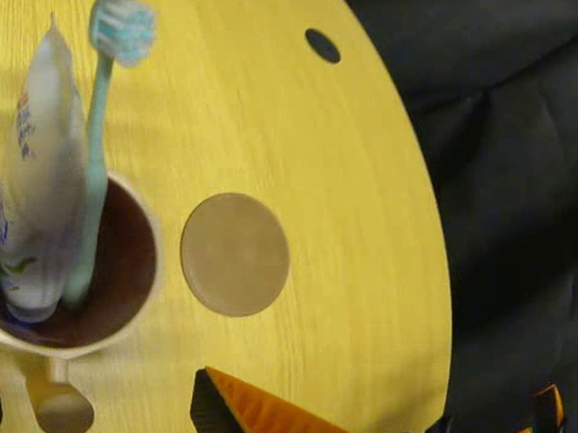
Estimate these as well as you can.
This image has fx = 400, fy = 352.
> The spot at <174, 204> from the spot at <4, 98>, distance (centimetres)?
17.2 cm.
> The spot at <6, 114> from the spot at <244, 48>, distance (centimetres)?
29.6 cm.
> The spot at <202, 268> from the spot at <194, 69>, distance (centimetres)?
22.7 cm.
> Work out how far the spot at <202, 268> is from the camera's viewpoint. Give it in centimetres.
31.2 cm.
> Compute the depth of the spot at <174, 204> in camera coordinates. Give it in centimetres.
30.6 cm.
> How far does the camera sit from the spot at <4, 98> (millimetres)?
232 mm.
